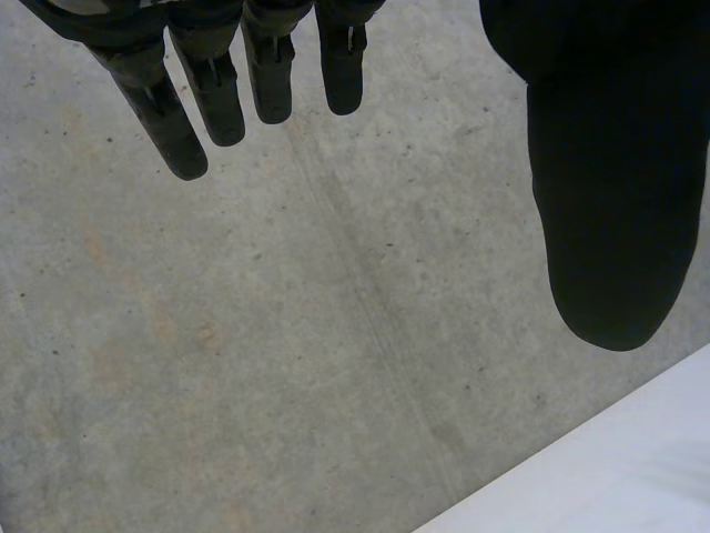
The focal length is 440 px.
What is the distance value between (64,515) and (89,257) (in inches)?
13.89

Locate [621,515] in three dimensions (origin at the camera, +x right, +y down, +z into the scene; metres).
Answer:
(0.330, 0.305, 0.536)

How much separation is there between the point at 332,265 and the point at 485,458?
408 millimetres

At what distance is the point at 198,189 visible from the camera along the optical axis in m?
0.684

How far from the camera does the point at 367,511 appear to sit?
0.665 metres

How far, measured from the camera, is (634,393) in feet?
2.591

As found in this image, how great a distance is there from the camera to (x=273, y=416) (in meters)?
0.656

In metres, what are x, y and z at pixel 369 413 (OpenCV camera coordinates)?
(0.022, 0.227, 0.689)

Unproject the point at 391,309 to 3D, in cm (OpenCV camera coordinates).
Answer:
(5.8, 6.5, 72.4)

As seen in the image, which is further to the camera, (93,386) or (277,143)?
(277,143)

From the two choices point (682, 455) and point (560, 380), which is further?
point (560, 380)

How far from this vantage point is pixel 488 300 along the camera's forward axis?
76.6 cm

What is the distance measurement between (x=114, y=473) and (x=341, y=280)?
1.391ft

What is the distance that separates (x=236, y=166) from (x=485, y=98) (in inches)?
19.12

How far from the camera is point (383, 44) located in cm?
79.7

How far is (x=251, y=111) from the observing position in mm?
717

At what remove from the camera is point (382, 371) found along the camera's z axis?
0.705 meters

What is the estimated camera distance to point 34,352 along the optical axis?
601 millimetres

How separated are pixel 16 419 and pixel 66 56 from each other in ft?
1.775

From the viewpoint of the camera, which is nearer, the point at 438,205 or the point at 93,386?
the point at 93,386

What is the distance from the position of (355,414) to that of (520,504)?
0.894 ft
